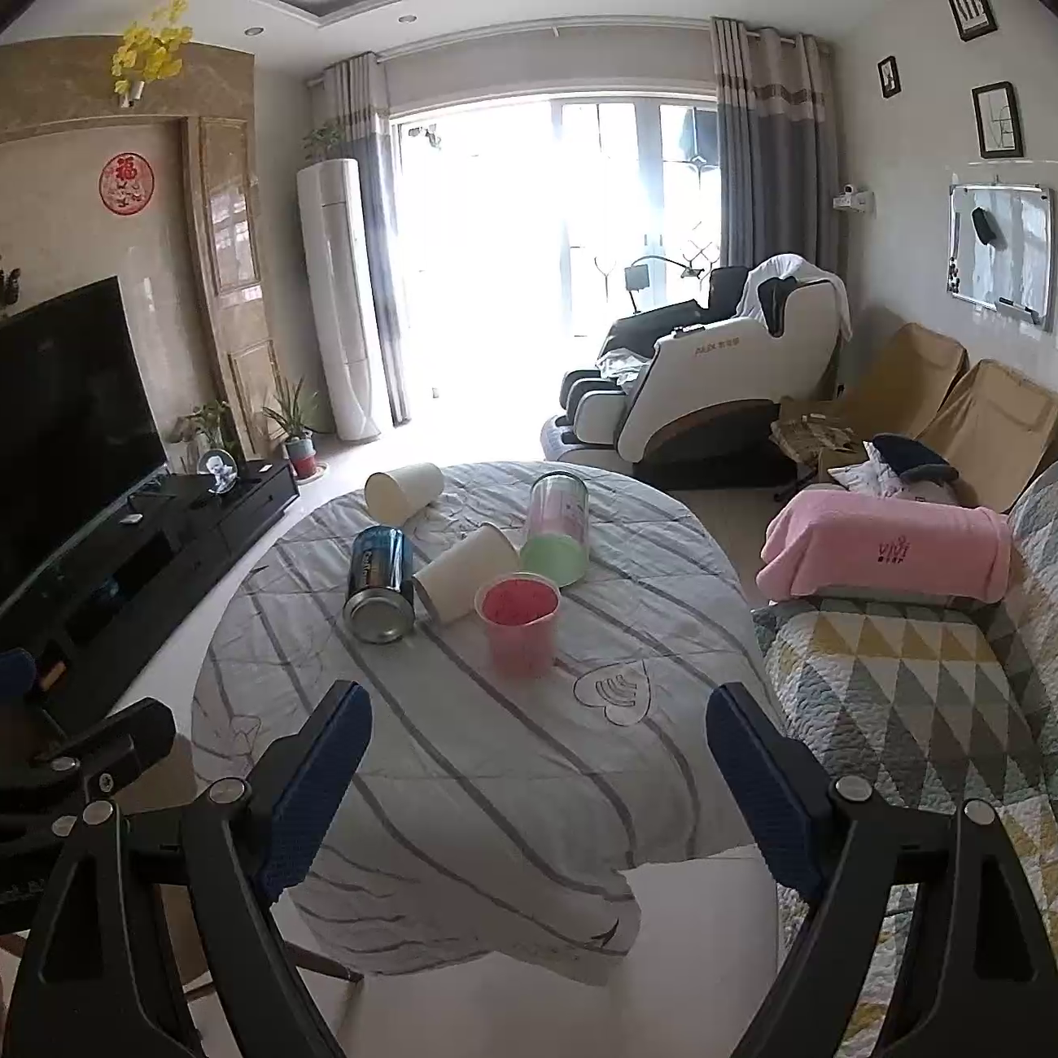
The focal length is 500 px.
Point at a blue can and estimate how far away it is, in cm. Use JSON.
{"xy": [381, 582], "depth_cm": 41.9}
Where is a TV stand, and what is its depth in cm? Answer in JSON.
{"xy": [139, 570], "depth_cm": 138.8}
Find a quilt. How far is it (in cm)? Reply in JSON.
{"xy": [953, 692], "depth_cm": 69.0}
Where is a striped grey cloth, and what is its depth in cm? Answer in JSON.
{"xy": [465, 773], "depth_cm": 32.5}
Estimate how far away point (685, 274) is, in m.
2.111
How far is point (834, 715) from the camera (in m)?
0.704
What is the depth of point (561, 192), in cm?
237.6
